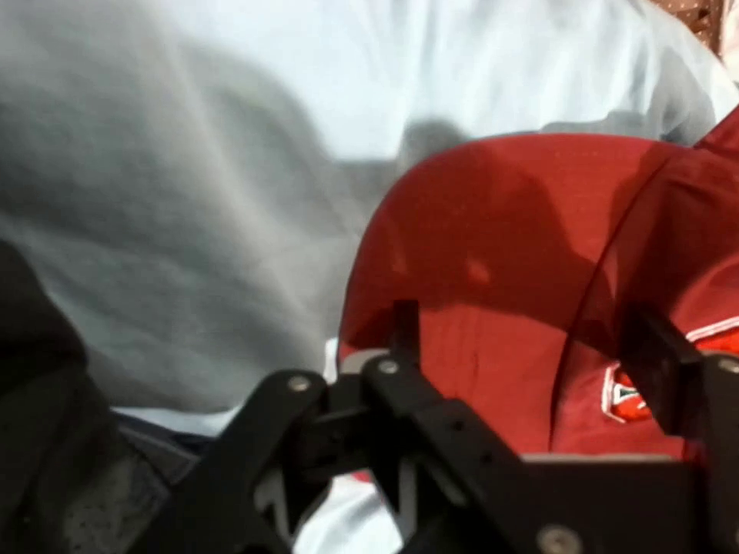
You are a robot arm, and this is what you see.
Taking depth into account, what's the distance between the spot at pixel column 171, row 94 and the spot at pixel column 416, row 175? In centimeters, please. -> roughly 7.0 cm
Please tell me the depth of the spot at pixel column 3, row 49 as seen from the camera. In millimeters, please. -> roughly 101 mm
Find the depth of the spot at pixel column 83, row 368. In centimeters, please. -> roughly 12.4 cm
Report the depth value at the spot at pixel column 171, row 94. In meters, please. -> roughly 0.118 m
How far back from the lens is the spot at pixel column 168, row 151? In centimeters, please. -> roughly 12.0 cm
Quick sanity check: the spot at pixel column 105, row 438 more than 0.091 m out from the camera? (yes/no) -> yes
